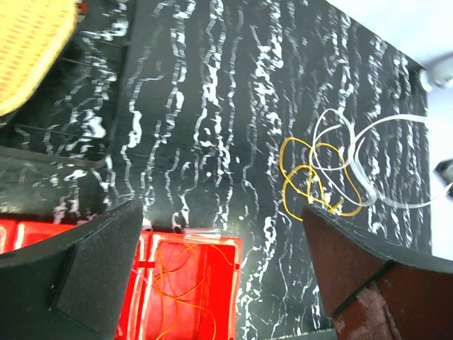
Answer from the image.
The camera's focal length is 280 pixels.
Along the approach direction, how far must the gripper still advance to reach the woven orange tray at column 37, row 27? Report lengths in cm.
22.2
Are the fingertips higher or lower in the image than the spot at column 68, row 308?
higher
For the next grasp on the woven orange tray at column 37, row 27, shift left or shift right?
left
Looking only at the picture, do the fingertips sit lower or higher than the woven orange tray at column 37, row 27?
lower
